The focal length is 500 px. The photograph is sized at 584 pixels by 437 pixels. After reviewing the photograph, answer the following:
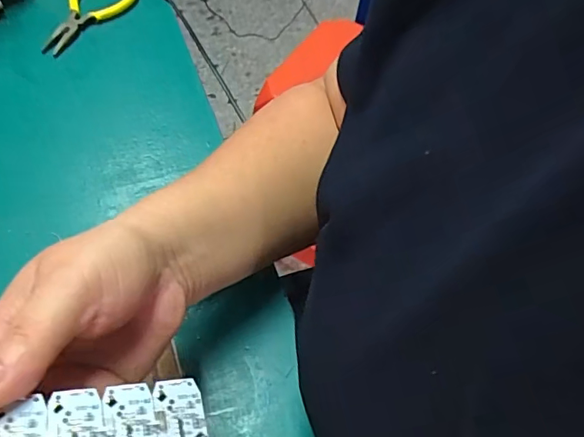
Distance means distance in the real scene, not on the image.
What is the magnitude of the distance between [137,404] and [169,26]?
460 mm

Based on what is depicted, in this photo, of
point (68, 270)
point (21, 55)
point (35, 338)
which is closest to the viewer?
point (35, 338)

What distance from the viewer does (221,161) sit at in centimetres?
28.9

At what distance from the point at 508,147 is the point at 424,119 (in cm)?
3.3

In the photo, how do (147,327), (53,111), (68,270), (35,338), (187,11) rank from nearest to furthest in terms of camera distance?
(35,338) → (68,270) → (147,327) → (53,111) → (187,11)

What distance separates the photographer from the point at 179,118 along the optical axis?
17.53 inches

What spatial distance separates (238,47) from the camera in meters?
1.737

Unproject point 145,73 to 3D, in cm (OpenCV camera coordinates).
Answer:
(-14.4, -14.2, 48.4)

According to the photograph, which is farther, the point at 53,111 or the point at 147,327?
the point at 53,111

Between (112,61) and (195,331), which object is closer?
(195,331)

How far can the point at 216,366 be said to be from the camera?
1.043ft

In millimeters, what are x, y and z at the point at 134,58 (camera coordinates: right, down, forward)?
(-158, -160, 493)

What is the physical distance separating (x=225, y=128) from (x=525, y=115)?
144.5cm

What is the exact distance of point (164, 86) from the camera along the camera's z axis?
1.561 feet

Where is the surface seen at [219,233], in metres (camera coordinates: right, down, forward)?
(-0.039, 0.008, 0.264)

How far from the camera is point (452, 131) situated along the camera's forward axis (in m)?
0.191

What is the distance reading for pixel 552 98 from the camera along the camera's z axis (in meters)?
0.169

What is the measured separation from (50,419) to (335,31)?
3.135ft

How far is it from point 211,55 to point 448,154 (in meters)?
1.648

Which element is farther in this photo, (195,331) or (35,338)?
(195,331)

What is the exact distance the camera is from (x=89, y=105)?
17.26 inches

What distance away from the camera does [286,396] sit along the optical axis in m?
0.312

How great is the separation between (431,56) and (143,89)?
334mm
